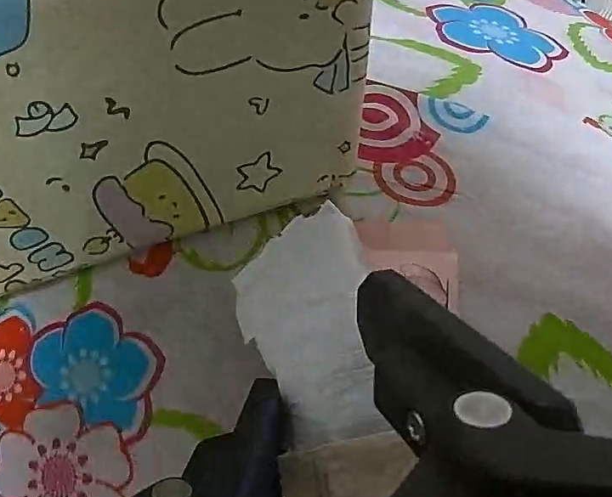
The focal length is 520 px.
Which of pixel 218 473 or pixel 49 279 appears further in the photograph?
pixel 49 279

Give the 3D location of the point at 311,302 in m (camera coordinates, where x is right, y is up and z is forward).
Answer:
(0.001, -0.012, 0.116)

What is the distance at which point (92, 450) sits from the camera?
11.9 centimetres

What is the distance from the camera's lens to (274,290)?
119 millimetres

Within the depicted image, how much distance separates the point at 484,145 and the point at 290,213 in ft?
0.283

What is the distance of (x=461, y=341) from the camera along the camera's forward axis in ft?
0.239

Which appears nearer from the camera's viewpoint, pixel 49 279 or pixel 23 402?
pixel 23 402

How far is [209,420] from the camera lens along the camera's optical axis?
125 millimetres

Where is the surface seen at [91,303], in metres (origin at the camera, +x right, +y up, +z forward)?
(-0.065, -0.016, 0.147)

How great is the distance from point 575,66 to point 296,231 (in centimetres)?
21.8

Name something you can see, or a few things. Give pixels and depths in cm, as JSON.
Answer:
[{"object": "table", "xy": [528, 194], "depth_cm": 18.0}, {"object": "patterned box", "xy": [42, 109], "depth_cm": 10.5}, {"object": "white tissue pack", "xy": [310, 321], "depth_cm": 11.3}]

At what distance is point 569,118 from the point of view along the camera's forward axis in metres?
0.214

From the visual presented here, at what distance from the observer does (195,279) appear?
0.154 metres

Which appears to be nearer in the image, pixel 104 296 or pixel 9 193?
pixel 9 193

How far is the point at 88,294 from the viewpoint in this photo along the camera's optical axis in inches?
5.87

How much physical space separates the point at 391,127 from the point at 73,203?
0.126 metres

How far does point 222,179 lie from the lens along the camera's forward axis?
0.477 ft

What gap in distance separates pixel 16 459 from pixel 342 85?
0.134m
